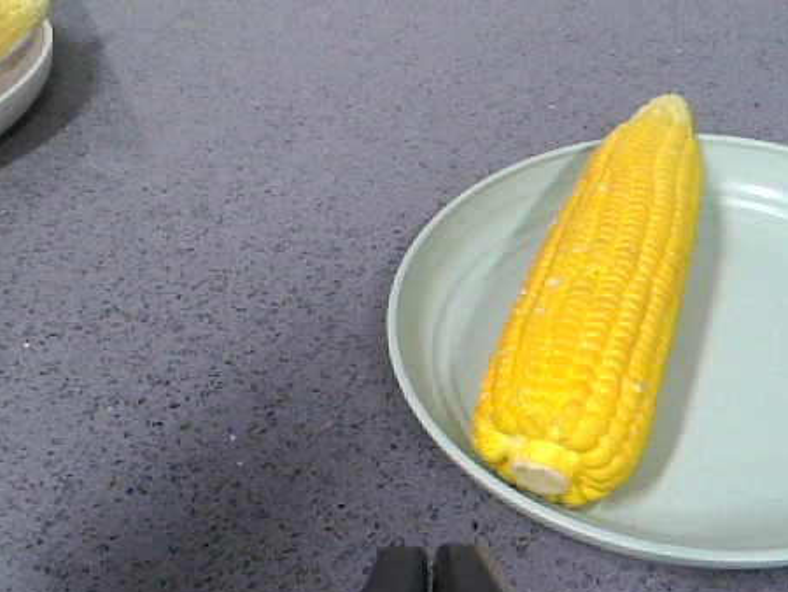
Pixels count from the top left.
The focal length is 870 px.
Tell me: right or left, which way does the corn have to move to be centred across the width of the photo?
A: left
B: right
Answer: A: left
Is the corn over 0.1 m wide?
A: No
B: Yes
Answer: A: No
